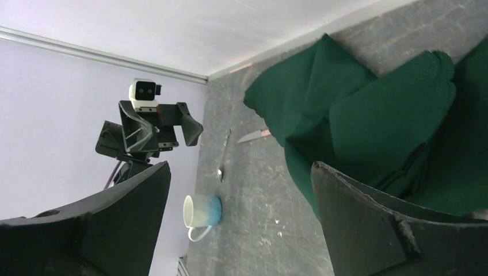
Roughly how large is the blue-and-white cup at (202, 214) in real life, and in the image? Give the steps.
Physical span ~ 12.7 cm
Edges: (202, 195), (202, 237)
Apparent span = 237 - 195 = 42 px
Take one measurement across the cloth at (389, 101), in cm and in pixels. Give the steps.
Physical span ~ 22.9 cm
Edges: (287, 162), (452, 64)
Apparent span = sqrt((452 - 287)**2 + (162 - 64)**2) = 192 px
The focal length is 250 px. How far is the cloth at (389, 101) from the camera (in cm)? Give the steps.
Depth = focal length * physical span / apparent span = 250 * 22.9 / 192 = 29.8 cm
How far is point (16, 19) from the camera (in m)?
0.629
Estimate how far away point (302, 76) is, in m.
0.437
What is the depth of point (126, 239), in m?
0.093
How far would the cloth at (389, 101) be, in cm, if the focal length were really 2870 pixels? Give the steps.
Depth = focal length * physical span / apparent span = 2870 * 22.9 / 192 = 342.3 cm
